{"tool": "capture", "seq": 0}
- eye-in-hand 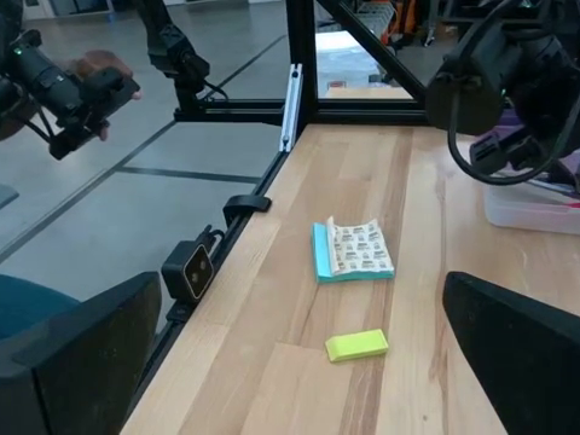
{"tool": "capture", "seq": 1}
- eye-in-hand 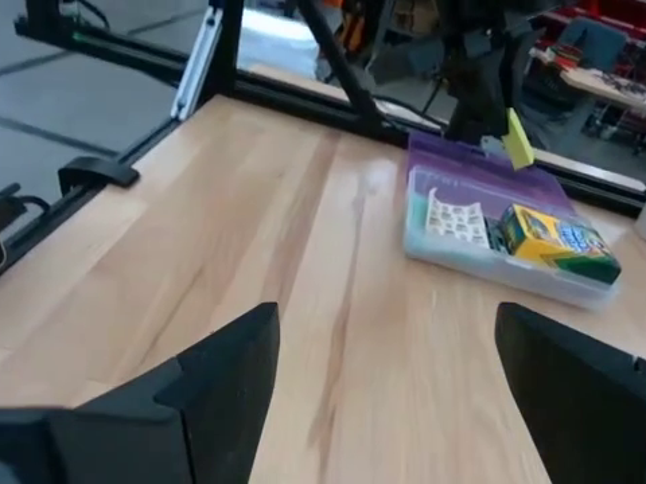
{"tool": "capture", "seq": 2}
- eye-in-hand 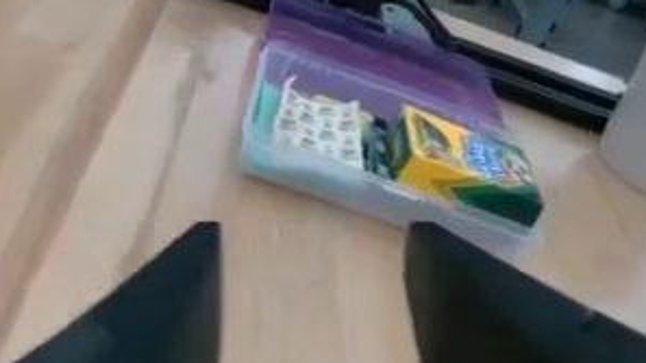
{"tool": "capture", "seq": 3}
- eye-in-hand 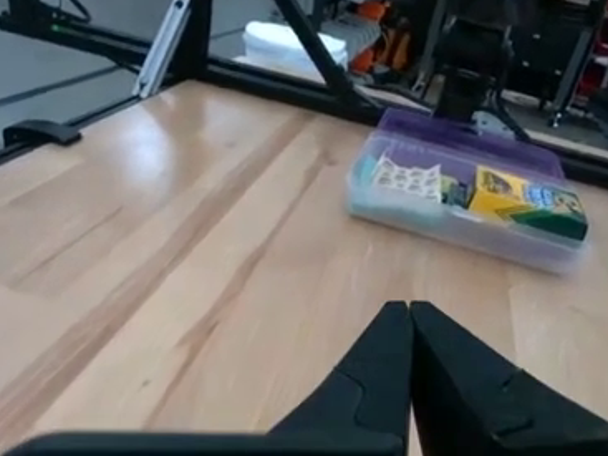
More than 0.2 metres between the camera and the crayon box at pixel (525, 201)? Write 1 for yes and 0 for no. 1
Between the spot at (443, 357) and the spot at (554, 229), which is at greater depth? spot at (554, 229)
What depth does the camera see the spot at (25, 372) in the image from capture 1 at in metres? 0.24
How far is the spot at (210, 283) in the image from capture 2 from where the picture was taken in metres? 0.09
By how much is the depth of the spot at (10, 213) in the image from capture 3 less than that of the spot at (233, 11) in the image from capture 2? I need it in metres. 0.25
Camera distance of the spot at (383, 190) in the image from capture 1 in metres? 0.51
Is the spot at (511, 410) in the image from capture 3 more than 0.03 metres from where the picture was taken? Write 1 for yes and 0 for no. 1
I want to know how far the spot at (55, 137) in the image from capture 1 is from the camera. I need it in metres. 1.91
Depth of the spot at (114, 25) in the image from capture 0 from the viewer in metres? 4.70
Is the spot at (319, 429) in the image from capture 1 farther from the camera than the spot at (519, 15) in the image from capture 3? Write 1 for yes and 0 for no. 0
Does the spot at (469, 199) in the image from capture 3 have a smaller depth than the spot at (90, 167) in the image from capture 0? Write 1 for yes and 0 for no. 1
